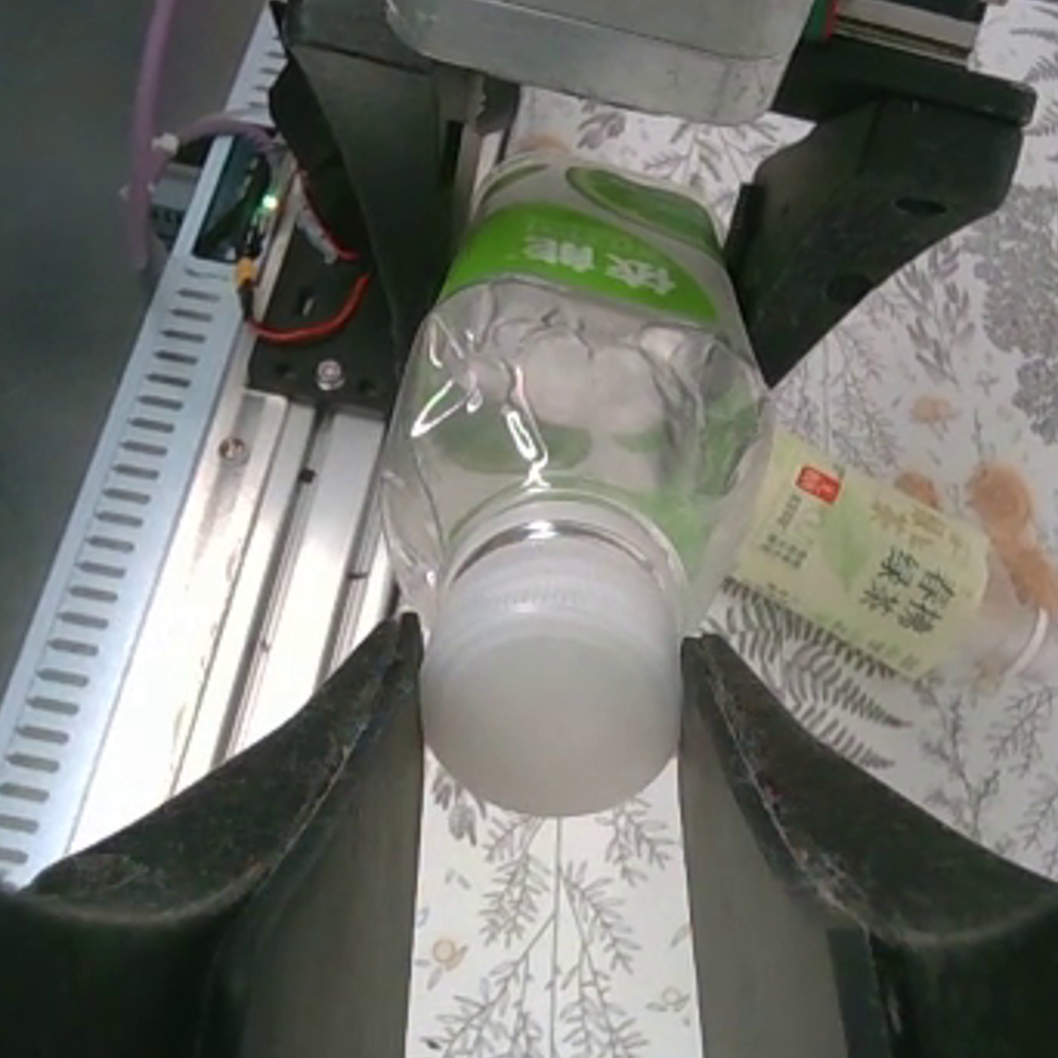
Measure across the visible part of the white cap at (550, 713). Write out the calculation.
Physical size: about 3.3 cm
Endpoints: (550, 539), (550, 815)
Size in the image = 815 - 539 = 276 px
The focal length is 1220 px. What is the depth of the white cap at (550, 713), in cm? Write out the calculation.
Distance from the camera = focal length * physical size / size in the image = 1220 * 3.3 / 276 = 14.6 cm
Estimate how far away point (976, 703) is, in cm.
50.0
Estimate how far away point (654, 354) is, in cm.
18.8
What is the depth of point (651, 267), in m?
0.206
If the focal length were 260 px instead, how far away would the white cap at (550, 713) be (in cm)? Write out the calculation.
Distance from the camera = focal length * physical size / size in the image = 260 * 3.3 / 276 = 3.1 cm
